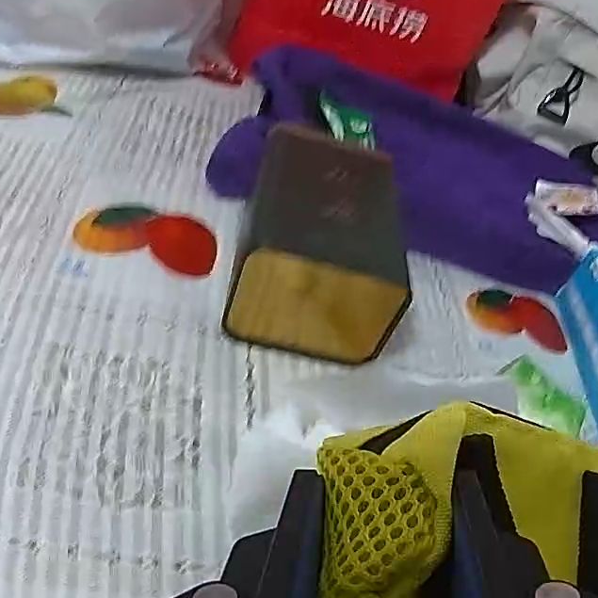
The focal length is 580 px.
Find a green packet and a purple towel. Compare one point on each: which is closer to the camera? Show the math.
Green packet: at (336, 118), depth: about 45.6 cm
Purple towel: at (467, 172), depth: about 50.7 cm
Compare the depths: 45.6 < 50.7
Answer: green packet
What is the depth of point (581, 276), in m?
0.399
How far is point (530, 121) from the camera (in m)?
0.546
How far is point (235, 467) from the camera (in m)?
0.229
